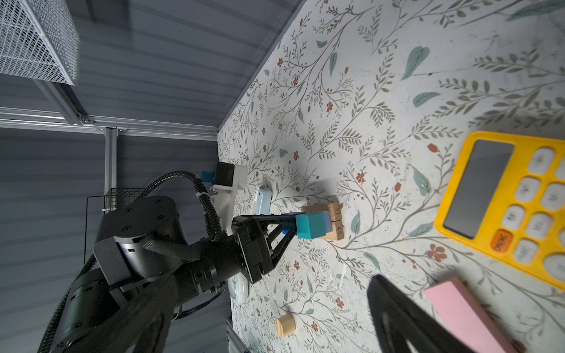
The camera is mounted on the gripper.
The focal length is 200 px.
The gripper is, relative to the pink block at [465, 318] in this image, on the left.
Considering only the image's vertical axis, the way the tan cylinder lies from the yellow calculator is down.
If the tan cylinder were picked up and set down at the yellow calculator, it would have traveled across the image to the right.
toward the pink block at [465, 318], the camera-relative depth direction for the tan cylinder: closer
